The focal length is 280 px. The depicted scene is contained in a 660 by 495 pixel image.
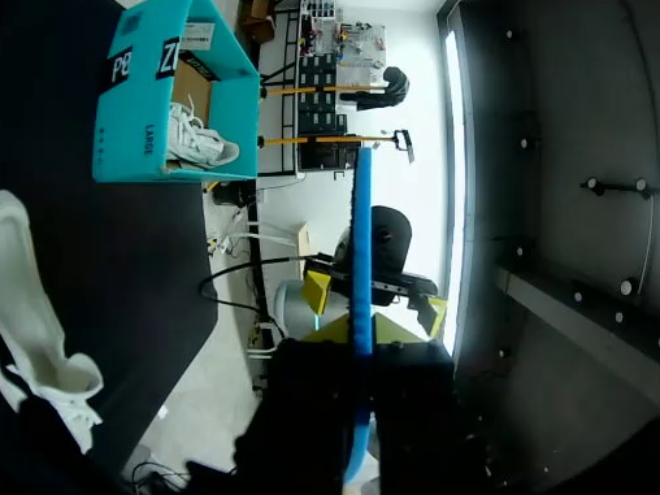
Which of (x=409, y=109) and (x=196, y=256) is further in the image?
(x=409, y=109)

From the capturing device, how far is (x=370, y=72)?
9.123 ft

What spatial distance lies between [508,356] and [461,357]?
2.318 ft

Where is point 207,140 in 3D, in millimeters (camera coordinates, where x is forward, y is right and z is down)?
(467, -245, -198)

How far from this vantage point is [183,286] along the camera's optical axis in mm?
564

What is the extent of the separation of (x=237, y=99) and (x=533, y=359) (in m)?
3.829

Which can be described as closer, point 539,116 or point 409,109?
point 539,116

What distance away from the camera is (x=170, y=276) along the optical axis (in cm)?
51.2

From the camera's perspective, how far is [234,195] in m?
2.308

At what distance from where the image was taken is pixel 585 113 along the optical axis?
57.85 inches

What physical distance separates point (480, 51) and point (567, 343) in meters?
3.651

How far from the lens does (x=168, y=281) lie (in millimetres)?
500

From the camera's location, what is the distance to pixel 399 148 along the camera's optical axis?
2272mm

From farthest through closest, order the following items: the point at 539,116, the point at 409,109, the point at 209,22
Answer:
the point at 409,109
the point at 539,116
the point at 209,22

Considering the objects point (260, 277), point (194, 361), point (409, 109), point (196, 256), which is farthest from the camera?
point (260, 277)

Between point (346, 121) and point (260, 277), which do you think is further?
point (260, 277)

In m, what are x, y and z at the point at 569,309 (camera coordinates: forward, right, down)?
(1.652, 2.033, 0.627)

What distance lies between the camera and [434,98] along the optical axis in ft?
9.587

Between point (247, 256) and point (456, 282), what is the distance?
8.327 feet

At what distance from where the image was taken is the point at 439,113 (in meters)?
2.969

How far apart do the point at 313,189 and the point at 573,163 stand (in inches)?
115.57

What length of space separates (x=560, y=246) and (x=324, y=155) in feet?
8.953

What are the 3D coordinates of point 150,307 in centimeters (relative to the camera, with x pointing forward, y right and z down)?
(42.8, -34.1, 12.1)
